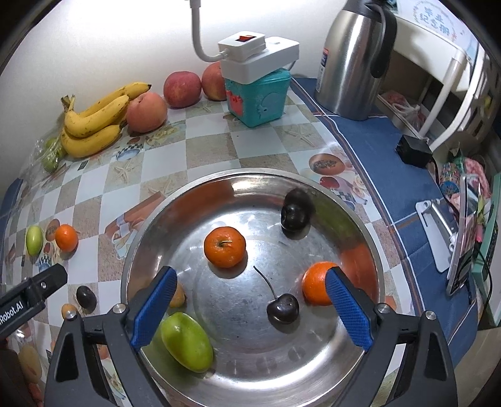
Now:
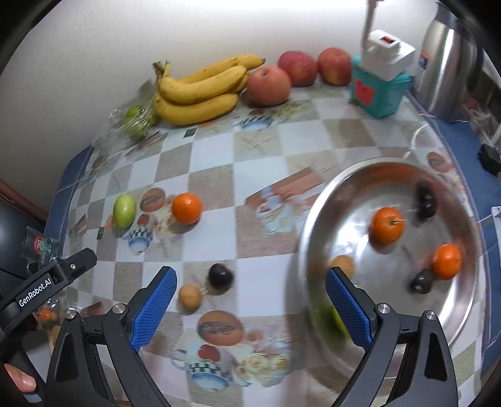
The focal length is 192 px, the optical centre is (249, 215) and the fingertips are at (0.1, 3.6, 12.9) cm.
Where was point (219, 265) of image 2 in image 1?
[83, 287]
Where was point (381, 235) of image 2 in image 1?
[213, 259]
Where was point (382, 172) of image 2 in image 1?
[226, 187]
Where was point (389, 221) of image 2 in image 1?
[218, 242]
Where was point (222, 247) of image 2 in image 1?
[89, 272]
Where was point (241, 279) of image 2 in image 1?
[100, 300]
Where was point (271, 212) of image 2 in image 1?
[121, 239]
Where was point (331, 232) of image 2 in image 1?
[162, 257]
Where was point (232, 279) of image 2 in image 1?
[94, 299]
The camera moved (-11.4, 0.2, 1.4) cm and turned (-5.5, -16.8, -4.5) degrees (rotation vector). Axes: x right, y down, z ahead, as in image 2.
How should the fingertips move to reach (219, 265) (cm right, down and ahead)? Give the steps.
In image 1: (83, 287)
Lens distortion: too large to triangulate
Depth ≈ 18.5 cm
Right of the camera ≈ -3.0 cm
Down from the camera ≈ 5.0 cm
Offset = (right, down, depth) - fingertips = (-3.0, 5.0, 18.5) - (0.1, 3.6, 12.9) = (-3.1, 1.4, 5.6) cm
Between the fingers? no
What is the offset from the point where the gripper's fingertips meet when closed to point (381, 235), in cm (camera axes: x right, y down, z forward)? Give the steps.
In image 1: (213, 259)
Lens distortion: too large to triangulate
Depth ≈ 15.3 cm
Right of the camera ≈ 12.7 cm
Down from the camera ≈ 2.0 cm
Offset = (right, down, depth) - fingertips = (12.7, 2.0, 15.3) - (0.1, 3.6, 12.9) = (12.6, -1.6, 2.4) cm
Between the fingers? no
